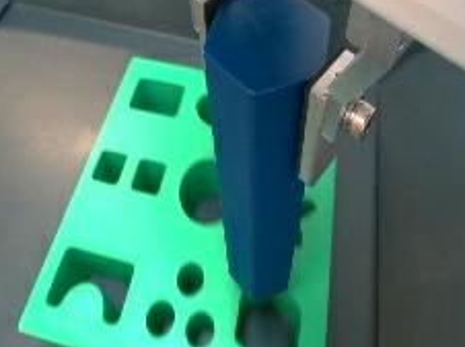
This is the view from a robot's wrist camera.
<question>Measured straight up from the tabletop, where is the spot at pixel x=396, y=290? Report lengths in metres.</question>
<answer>0.020</answer>
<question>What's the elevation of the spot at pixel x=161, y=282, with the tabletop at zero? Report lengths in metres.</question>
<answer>0.051</answer>
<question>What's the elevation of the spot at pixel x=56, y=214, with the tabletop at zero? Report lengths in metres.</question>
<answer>0.000</answer>
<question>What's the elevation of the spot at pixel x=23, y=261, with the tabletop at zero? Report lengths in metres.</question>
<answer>0.000</answer>
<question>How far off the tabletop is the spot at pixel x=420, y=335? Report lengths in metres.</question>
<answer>0.035</answer>
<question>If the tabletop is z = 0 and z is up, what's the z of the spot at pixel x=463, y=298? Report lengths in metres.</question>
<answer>0.062</answer>
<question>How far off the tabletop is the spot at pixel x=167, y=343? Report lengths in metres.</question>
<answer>0.050</answer>
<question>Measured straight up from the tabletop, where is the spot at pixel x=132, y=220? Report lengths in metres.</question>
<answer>0.050</answer>
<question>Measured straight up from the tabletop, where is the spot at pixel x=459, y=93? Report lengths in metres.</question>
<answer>0.075</answer>
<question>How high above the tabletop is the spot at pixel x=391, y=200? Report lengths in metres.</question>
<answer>0.020</answer>
